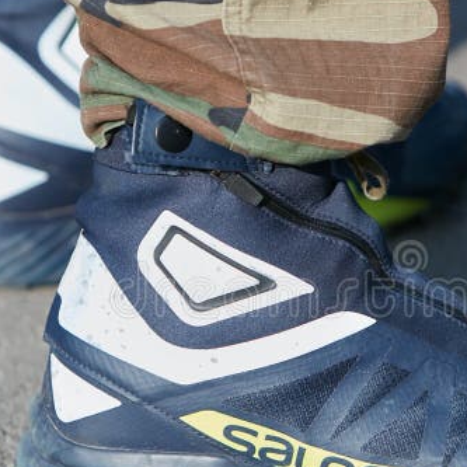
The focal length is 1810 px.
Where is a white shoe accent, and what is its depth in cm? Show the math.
Position in the image: (161, 355)
Edge pixels: (61, 310), (369, 324)
Apparent size = sqrt((369 - 61)^2 + (324 - 310)^2) = 308 px
Physical size ≈ 12.9 cm
Depth = focal length * physical size / apparent size = 1810 * 12.9 / 308 = 75.8 cm
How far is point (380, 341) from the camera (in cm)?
76.2
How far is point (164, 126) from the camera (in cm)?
73.4
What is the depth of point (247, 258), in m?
0.750
